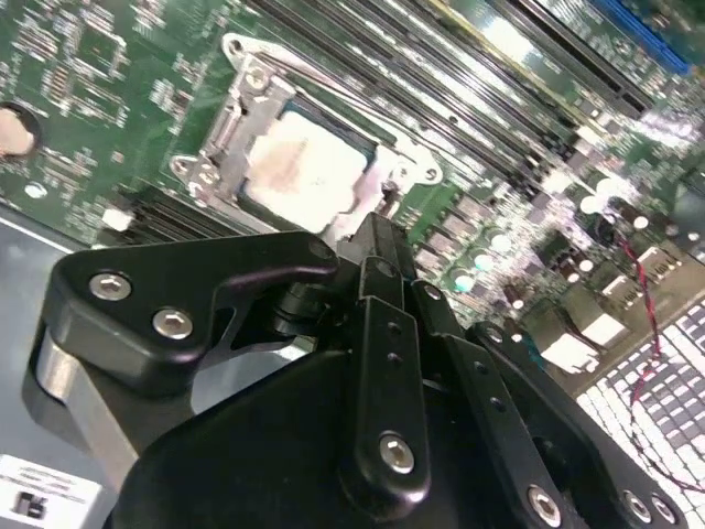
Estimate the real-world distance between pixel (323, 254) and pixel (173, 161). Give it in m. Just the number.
0.115
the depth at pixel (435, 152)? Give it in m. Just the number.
0.189
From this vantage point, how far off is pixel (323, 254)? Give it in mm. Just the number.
112
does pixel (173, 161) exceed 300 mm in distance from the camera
no
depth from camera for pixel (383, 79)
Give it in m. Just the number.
0.173
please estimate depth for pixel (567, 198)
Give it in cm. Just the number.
20.0
